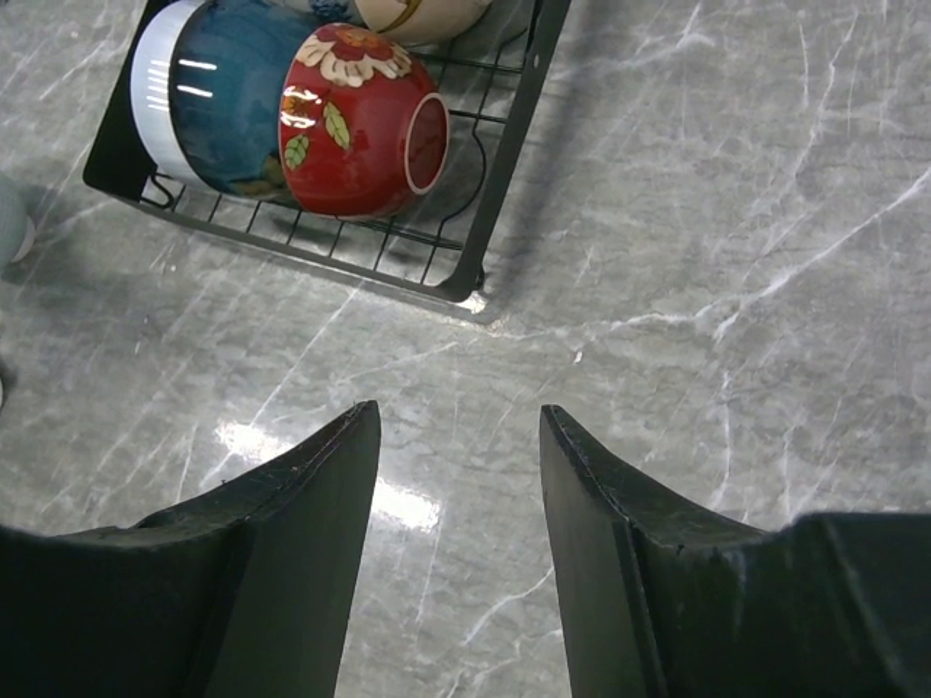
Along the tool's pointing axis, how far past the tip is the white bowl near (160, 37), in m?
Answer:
About 0.263 m.
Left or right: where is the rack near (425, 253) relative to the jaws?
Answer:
Left.
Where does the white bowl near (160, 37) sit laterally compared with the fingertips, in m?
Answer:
Left: 0.179 m.
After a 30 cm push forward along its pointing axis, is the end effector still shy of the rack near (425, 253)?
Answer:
Nope.
